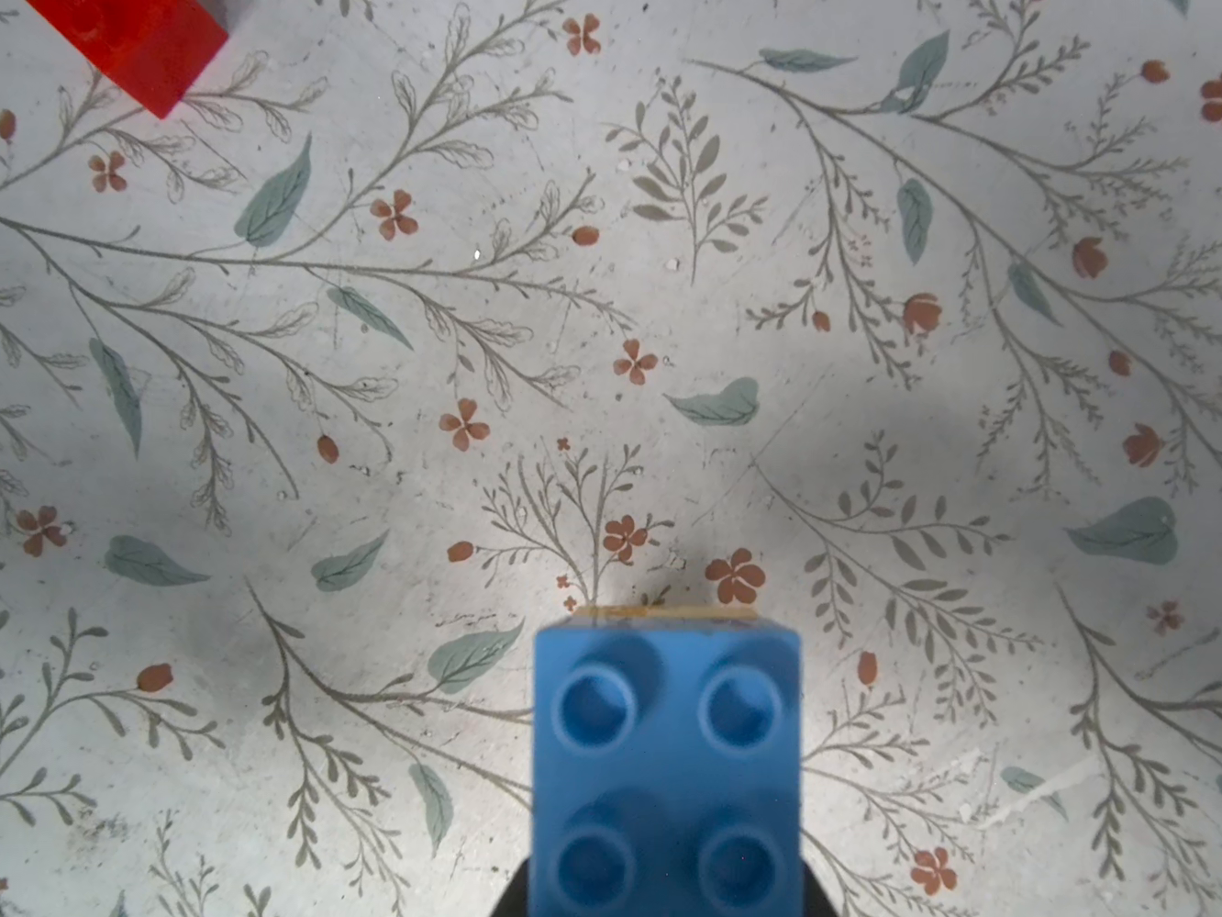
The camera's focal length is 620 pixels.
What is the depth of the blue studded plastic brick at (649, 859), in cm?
6.7
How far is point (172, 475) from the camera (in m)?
0.18
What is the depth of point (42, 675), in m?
0.18
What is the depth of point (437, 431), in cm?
18.4
